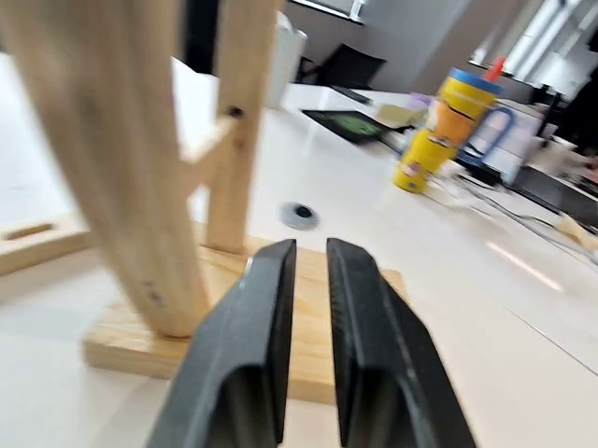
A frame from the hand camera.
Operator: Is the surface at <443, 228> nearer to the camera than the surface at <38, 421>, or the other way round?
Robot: The surface at <38, 421>
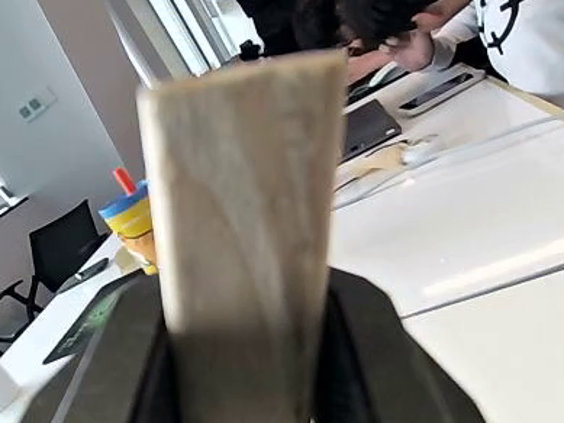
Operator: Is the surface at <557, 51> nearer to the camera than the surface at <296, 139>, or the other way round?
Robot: The surface at <296, 139>
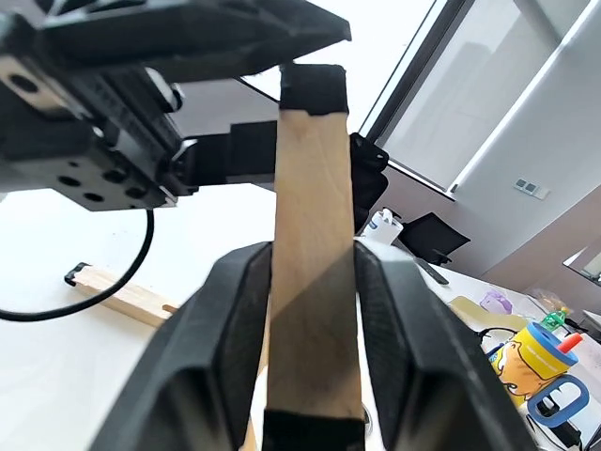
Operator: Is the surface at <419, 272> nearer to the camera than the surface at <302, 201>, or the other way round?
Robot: The surface at <419, 272>
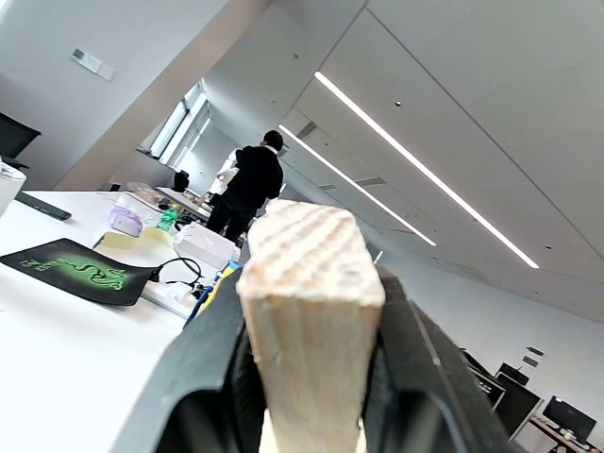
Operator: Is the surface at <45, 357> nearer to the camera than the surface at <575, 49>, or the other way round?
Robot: The surface at <45, 357>
